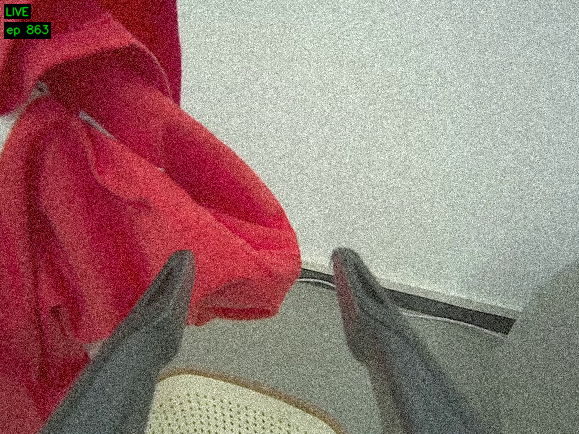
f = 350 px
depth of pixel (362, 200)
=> Close to 64.6 cm.
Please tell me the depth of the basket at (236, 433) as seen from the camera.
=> Its depth is about 47.1 cm.
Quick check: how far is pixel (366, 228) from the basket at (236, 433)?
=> Best guess: 40.6 cm.
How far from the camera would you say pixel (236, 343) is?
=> About 63.8 cm.
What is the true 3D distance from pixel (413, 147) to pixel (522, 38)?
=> Roughly 18.3 cm in a straight line.
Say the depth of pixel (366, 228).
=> Looks like 67.1 cm.
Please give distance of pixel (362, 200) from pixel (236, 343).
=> Roughly 34.7 cm in a straight line.
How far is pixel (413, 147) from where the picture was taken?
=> About 57.1 cm from the camera.
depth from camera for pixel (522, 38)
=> I'd estimate 45.9 cm.
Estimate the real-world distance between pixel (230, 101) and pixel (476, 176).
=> Just about 41.7 cm.
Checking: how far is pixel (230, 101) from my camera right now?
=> Close to 62.7 cm.
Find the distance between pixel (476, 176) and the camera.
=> That's 56.3 cm.
